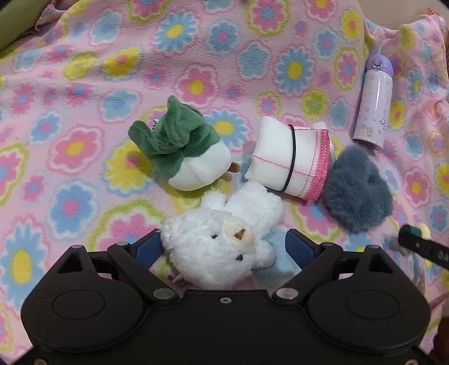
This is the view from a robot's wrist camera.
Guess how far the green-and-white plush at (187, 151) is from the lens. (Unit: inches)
6.0 in, roughly.
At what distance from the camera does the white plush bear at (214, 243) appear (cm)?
Depth: 11.5 cm.
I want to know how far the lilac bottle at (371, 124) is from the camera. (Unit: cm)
29.1 cm.
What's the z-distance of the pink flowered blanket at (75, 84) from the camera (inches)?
Close to 7.7 in.
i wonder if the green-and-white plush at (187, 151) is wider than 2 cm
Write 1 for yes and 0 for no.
1
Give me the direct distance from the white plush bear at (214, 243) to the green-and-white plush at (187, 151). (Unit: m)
About 0.072 m, straight-line.
